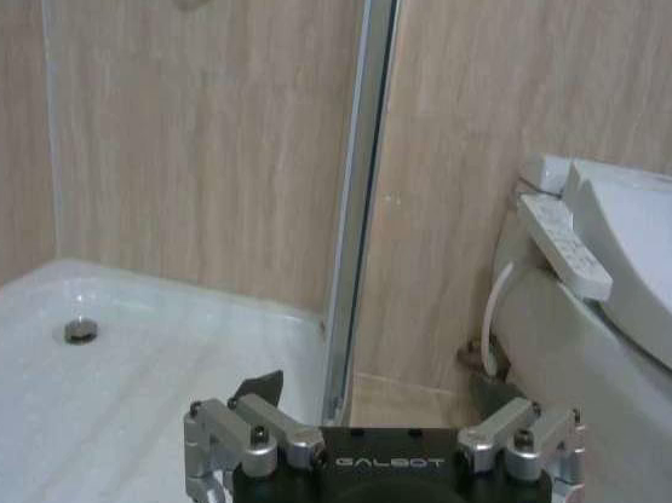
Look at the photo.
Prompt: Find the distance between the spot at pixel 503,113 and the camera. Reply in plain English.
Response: 1058 mm.

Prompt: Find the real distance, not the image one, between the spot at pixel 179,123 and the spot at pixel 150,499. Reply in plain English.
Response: ~708 mm

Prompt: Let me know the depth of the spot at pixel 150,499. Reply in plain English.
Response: The camera is 703 mm from the spot at pixel 150,499.

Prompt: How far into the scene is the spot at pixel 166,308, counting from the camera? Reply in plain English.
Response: Approximately 1124 mm.

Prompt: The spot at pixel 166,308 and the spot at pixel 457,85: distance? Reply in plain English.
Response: Roughly 917 mm.

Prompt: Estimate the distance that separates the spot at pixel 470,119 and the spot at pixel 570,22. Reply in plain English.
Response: About 314 mm, straight-line.

